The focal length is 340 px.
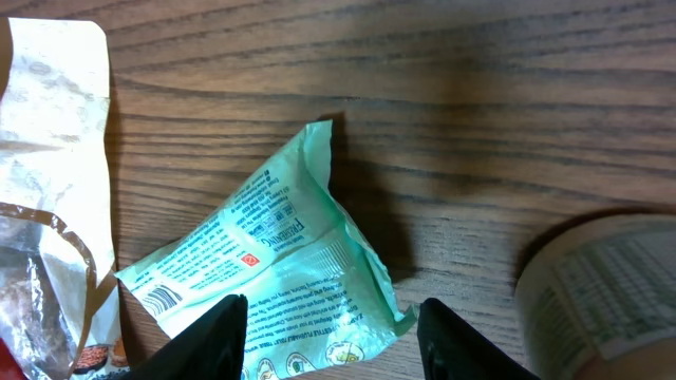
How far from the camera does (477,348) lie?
64 mm

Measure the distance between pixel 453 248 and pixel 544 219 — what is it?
0.031 metres

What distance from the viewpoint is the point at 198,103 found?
12.9 centimetres

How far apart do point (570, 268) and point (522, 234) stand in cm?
1.7

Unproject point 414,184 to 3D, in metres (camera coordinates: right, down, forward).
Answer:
(0.027, -0.002, 0.118)

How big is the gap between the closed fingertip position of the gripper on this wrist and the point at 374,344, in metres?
0.024

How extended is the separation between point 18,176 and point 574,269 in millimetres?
198

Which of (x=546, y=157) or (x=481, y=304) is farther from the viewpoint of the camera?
(x=481, y=304)

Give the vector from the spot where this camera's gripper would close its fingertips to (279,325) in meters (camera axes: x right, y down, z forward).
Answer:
(-0.020, 0.015, 0.030)

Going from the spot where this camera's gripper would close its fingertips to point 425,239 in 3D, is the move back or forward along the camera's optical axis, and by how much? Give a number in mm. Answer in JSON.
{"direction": "forward", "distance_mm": 30}

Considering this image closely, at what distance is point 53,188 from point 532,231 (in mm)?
183

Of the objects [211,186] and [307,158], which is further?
[211,186]

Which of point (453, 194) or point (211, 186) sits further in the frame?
point (211, 186)

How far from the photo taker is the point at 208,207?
5.70 inches

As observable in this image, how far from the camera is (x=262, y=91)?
12.0 centimetres

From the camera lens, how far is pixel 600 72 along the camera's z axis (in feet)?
0.307

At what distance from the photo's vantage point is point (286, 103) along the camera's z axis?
0.393 feet

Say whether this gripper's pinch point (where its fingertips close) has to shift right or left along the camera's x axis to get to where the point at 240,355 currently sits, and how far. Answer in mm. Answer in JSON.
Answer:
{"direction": "left", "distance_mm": 25}

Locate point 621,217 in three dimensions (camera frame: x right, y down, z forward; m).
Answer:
(0.088, 0.009, 0.104)

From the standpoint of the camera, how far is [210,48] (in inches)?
4.71

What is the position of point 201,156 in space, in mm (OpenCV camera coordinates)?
(-53, -13, 136)

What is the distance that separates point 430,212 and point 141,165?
12.1 cm

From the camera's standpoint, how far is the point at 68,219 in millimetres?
147

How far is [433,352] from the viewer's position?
0.268ft
